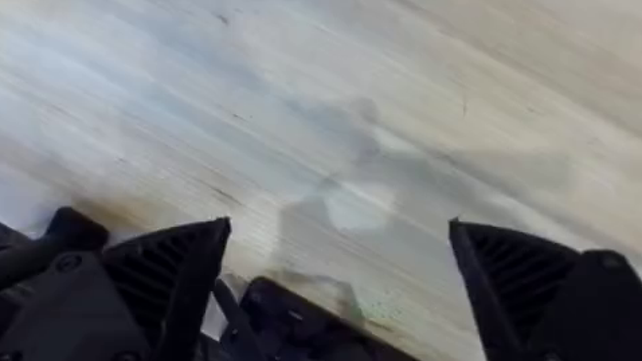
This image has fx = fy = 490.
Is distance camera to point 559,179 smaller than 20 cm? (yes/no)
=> No.
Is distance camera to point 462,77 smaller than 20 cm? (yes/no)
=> No.
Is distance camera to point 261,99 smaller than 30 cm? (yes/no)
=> No.
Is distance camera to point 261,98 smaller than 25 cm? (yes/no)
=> No.
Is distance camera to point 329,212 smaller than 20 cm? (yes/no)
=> No.
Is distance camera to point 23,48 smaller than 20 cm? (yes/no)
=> No.
